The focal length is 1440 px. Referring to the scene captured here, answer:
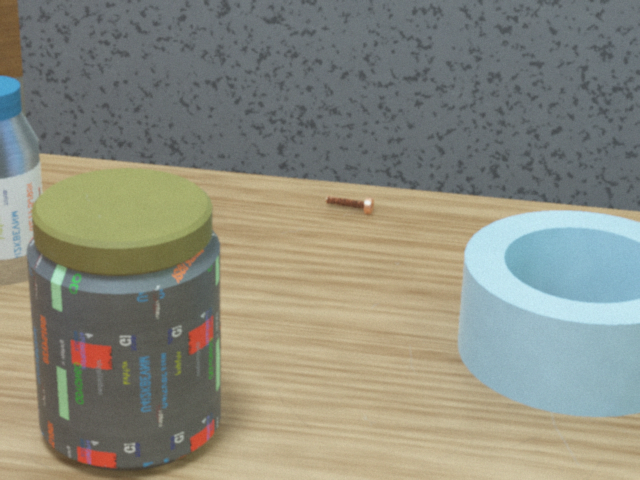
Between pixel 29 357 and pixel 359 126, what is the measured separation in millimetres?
578

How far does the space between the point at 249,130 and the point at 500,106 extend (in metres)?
0.21

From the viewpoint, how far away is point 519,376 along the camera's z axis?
0.65 meters

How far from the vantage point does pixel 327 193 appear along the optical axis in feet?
2.78

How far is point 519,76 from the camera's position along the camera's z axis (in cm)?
116.5

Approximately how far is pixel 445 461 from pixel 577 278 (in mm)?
151

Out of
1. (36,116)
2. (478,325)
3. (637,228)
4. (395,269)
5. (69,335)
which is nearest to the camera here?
(69,335)

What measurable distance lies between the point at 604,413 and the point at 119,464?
217 millimetres

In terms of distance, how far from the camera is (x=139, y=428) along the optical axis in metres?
0.58

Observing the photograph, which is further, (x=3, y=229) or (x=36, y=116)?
(x=36, y=116)

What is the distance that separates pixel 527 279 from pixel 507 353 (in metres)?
0.07

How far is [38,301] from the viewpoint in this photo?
575mm

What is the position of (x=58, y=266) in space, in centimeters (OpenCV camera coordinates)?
(-10.2, 1.0, 56.4)

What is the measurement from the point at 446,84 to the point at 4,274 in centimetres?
53.6

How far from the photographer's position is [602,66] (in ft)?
3.77

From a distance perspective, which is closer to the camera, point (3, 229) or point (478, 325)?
point (478, 325)

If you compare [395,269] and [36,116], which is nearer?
[395,269]

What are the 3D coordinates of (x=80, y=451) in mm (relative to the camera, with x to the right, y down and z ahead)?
(-98, 87, 592)

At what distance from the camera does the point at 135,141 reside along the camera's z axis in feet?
4.10

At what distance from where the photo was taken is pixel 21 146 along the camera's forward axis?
0.71 m

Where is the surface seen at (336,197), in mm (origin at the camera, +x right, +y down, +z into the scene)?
(9, -24, 828)

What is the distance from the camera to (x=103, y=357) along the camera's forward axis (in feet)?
1.86

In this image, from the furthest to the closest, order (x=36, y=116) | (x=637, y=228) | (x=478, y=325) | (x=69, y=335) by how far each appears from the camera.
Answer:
1. (x=36, y=116)
2. (x=637, y=228)
3. (x=478, y=325)
4. (x=69, y=335)
